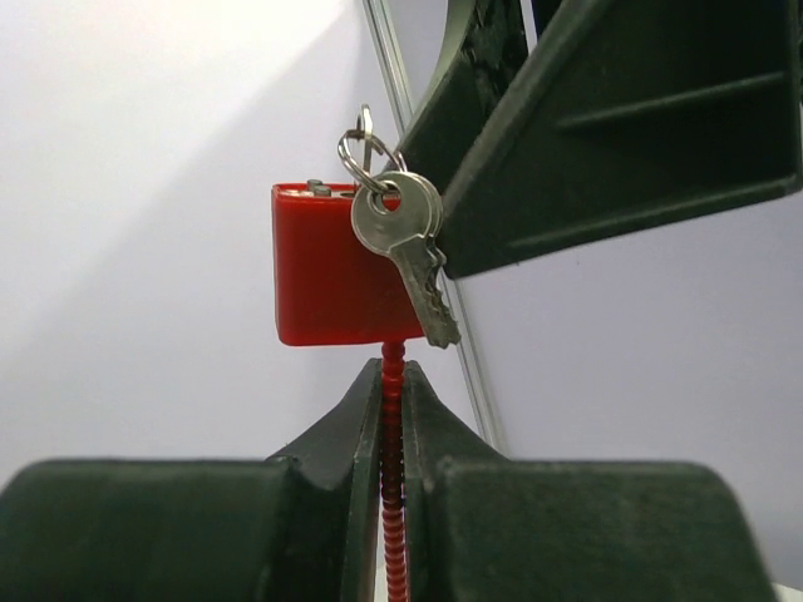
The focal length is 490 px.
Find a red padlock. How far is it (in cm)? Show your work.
Location: (341, 294)
Edge pixels: (343, 185), (350, 344)
Apparent size = sqrt((350 - 343)^2 + (344 - 185)^2) = 159 px
Real size ≈ 3.3 cm
Depth = focal length * real size / apparent size = 490 * 3.3 / 159 = 10.2 cm
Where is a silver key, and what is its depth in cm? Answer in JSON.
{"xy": [399, 235], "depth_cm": 9.1}
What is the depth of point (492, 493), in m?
0.03
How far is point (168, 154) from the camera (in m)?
0.64
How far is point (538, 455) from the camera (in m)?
0.82
